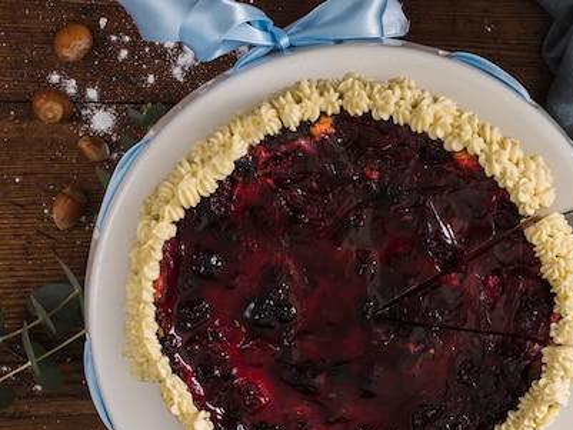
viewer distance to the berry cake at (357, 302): 28.4 inches
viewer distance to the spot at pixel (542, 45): 34.0 inches
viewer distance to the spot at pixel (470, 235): 28.3 inches
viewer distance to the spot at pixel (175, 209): 27.6 inches
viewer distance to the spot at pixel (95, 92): 33.2 inches
